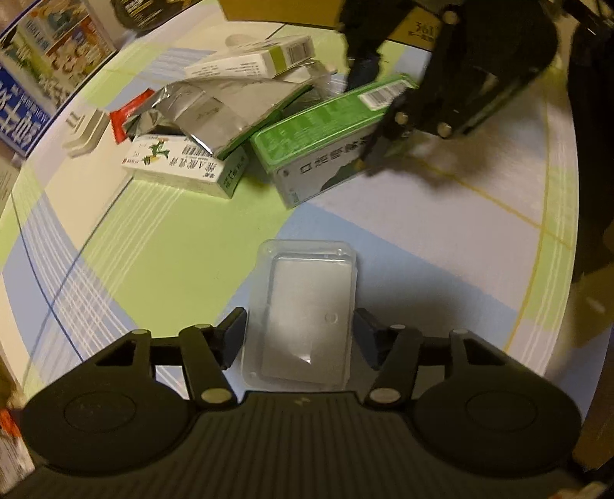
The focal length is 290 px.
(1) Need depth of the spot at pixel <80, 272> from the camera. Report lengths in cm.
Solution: 21.5 cm.
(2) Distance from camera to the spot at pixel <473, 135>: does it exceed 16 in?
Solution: No.
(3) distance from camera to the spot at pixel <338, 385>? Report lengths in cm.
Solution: 15.3 cm.
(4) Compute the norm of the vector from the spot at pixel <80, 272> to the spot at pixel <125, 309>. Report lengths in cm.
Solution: 8.0 cm.
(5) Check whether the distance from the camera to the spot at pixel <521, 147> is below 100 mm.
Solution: No.
